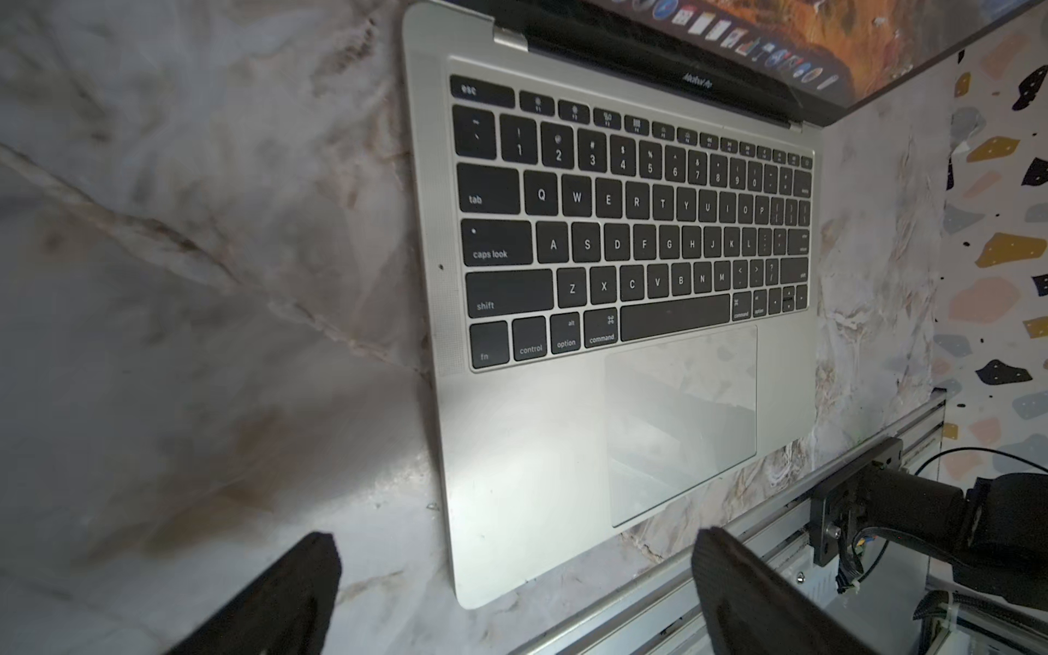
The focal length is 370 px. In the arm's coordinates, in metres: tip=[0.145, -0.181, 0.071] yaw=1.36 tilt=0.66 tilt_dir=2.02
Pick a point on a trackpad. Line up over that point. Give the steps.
Trackpad: pixel (682, 387)
Spot straight below the gripper: (443, 471)
Offset right in the image ≈ 0.144 m
Offset up in the image ≈ 0.015 m
Image right, in the arm's axes = (cos(yaw), sin(yaw)) = (cos(1.36), sin(1.36)) = (0.209, 0.978)
Image up, in the arm's axes = (-sin(yaw), cos(yaw)) = (-0.978, 0.209)
Move = offset right × image right + offset up × image up = 0.144 × (0.209, 0.978) + 0.015 × (-0.978, 0.209) = (0.015, 0.144) m
Target = tip + move = (0.145, -0.181) + (0.015, 0.144) = (0.160, -0.037) m
Length of the move = √(0.015² + 0.144²) = 0.145 m
Already lined up (within 0.02 m)? 0.145 ≥ 0.02, so no
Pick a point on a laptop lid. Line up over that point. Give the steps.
Laptop lid: pixel (787, 60)
Spot straight below the gripper: (443, 471)
Offset right in the image ≈ 0.171 m
Offset up in the image ≈ 0.176 m
Image right, in the arm's axes = (cos(yaw), sin(yaw)) = (cos(1.36), sin(1.36)) = (0.209, 0.978)
Image up, in the arm's axes = (-sin(yaw), cos(yaw)) = (-0.978, 0.209)
Move = offset right × image right + offset up × image up = 0.171 × (0.209, 0.978) + 0.176 × (-0.978, 0.209) = (-0.136, 0.204) m
Target = tip + move = (0.145, -0.181) + (-0.136, 0.204) = (0.009, 0.023) m
Length of the move = √((-0.136)² + 0.204²) = 0.245 m
Already lined up (within 0.02 m)? 0.245 ≥ 0.02, so no
